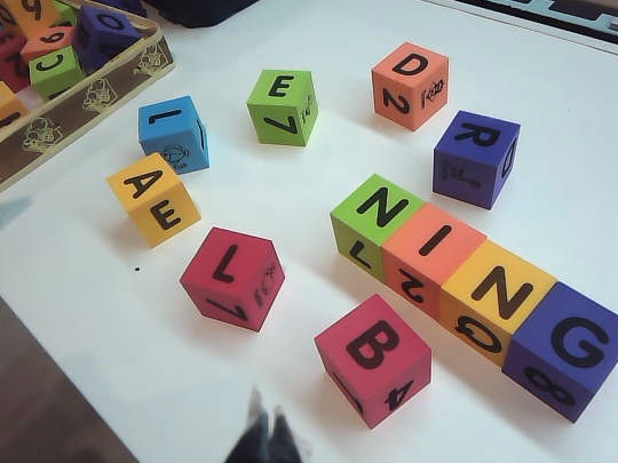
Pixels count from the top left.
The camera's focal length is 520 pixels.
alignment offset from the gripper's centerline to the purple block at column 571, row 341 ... 15 cm right, 13 cm down
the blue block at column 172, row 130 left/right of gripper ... left
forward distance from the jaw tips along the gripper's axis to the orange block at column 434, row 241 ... 23 cm
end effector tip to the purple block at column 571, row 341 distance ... 25 cm
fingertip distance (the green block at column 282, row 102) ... 41 cm
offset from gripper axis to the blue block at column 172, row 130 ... 13 cm left, 9 cm down
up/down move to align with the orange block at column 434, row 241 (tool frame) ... 11 cm down
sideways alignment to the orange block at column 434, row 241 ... 8 cm right
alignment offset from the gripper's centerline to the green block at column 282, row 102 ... 3 cm left, 7 cm down
